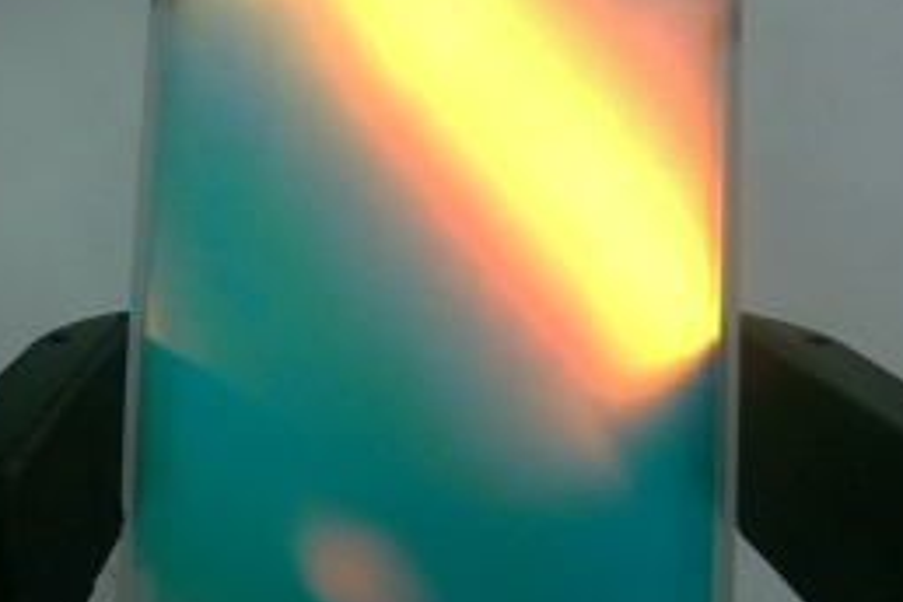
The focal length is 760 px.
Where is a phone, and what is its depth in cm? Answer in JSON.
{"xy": [432, 526], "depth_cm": 8.1}
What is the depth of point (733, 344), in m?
0.084
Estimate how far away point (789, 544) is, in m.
0.079
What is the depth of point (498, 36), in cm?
8.4
